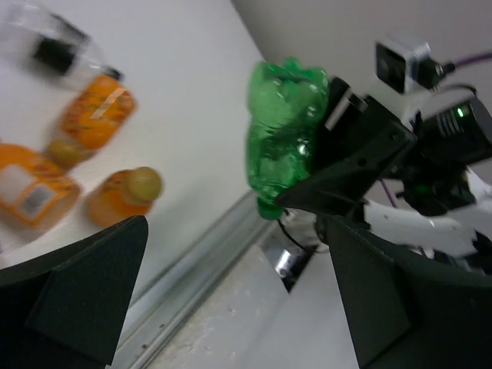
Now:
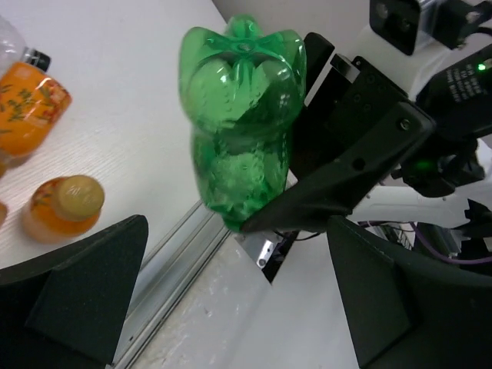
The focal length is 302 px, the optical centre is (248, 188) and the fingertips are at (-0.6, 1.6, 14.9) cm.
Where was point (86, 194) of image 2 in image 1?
[151, 182]
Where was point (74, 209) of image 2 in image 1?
[141, 194]
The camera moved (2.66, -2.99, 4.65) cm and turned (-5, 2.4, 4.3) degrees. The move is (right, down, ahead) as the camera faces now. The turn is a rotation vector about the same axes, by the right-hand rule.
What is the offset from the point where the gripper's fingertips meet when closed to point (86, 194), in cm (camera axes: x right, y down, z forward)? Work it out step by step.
In image 1: (151, 182)
Lens distortion: small
With the camera's turn undone = (151, 182) rotated by (5, -2.4, -4.3) degrees = (135, 163)
Shift in x = 135 - 86 = 49 px
Pixels from centre = 135 - 248 = -113 px
Depth = (focal length * move right - pixels from centre * move ahead) / shift = (302 * 2.66 - (-113) * 4.65) / 49 = (803.32 - (-525.45)) / 49 = 1328.77 / 49 = 27.1 cm
Right of the camera: about -14.7 cm
Down from the camera: about 0.5 cm
Offset = (right, down, depth) - fingertips = (-14.7, 0.5, 27.1) - (-0.6, 1.6, 14.9) = (-14.1, -1.1, 12.2) cm
Would closing now pinch that exact spot? no
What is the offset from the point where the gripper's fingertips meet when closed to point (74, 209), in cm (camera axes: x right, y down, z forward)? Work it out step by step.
In image 1: (141, 194)
Lens distortion: small
With the camera's turn undone = (141, 194) rotated by (5, -2.4, -4.3) degrees = (126, 176)
Shift in x = 126 - 74 = 52 px
Pixels from centre = 126 - 248 = -122 px
Depth = (focal length * move right - pixels from centre * move ahead) / shift = (302 * 2.66 - (-122) * 4.65) / 52 = (803.32 - (-567.3)) / 52 = 1370.62 / 52 = 26.4 cm
Right of the camera: about -15.4 cm
Down from the camera: about 1.8 cm
Offset = (right, down, depth) - fingertips = (-15.4, 1.8, 26.4) - (-0.6, 1.6, 14.9) = (-14.8, 0.2, 11.5) cm
Would closing now pinch that exact spot? no
